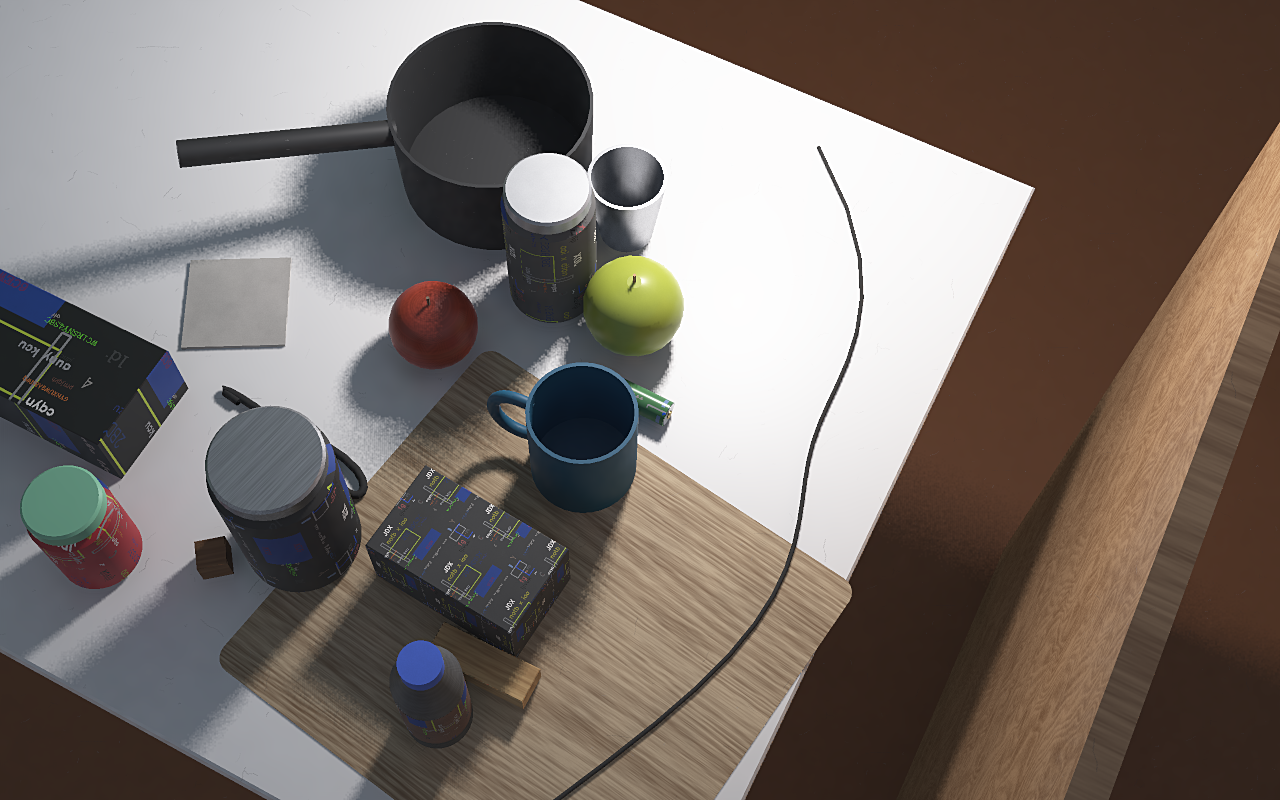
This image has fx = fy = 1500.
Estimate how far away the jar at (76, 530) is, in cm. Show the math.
Real size ≈ 6.0 cm
Endpoints: (49, 556), (114, 496)
Apparent size = √((114 - 49)² + (556 - 496)²) = 88 px
Distance = focal length × real size / apparent size = 1500 × 6.0 / 88 = 102.3 cm
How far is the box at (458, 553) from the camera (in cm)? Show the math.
Real size ≈ 13.6 cm
Endpoints: (390, 512), (549, 609)
Apparent size = √((549 - 390)² + (609 - 512)²) = 186 px
Distance = focal length × real size / apparent size = 1500 × 13.6 / 186 = 109.7 cm
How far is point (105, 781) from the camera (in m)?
1.783
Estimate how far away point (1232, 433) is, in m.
0.840
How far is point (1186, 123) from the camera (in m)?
2.256
